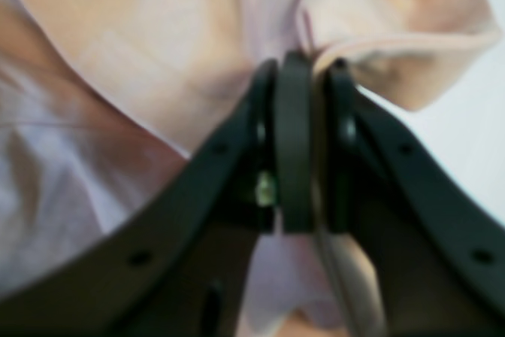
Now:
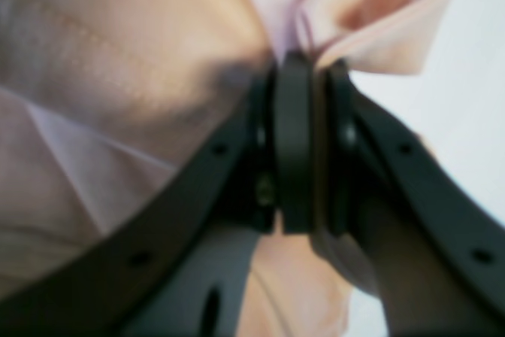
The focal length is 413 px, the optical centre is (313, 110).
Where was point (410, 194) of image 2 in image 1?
on the gripper
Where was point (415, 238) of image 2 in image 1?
on the gripper
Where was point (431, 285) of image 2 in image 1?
on the gripper
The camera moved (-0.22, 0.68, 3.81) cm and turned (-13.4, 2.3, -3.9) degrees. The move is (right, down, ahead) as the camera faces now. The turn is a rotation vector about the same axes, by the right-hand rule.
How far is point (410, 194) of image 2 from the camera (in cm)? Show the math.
Match in image 1: it moves with the camera, so can't triangulate
Depth by eye: about 7.2 cm
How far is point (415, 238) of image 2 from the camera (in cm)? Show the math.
Match in image 1: it moves with the camera, so can't triangulate
Depth by eye: about 6.8 cm
